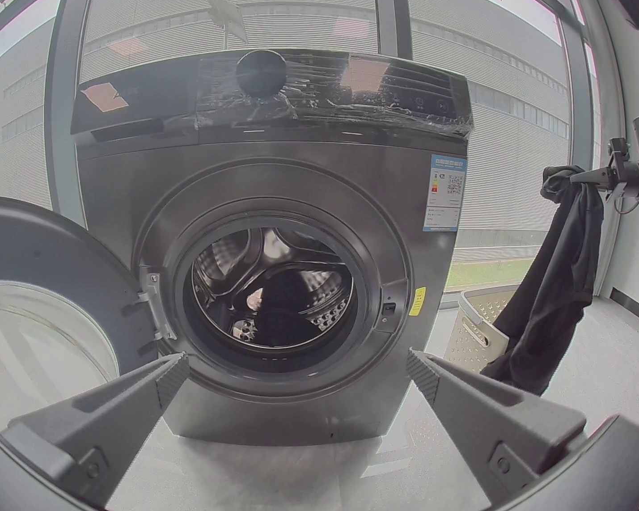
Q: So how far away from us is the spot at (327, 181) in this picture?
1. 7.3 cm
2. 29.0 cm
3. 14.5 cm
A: 2
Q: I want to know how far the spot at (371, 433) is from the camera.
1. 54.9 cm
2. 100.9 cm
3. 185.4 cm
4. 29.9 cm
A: 1
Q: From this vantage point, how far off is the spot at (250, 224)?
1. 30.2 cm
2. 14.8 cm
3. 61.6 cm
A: 1
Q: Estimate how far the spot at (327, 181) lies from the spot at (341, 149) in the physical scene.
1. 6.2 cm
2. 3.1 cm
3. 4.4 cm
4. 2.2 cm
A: 3
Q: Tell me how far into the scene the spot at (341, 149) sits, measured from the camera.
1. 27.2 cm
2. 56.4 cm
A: 1
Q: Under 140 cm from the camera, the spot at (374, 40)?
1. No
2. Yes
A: 2
